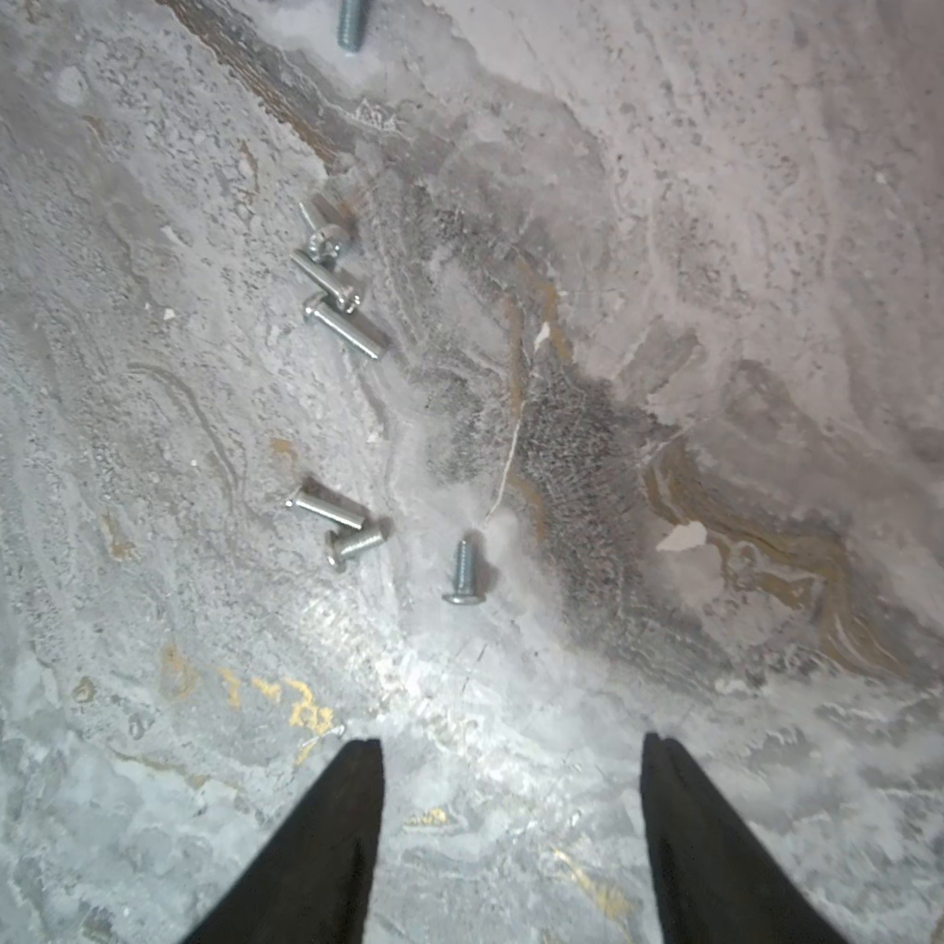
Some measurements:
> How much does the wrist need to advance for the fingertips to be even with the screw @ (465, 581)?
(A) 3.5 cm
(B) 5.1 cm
B
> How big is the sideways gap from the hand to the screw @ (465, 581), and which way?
Left: 1.5 cm
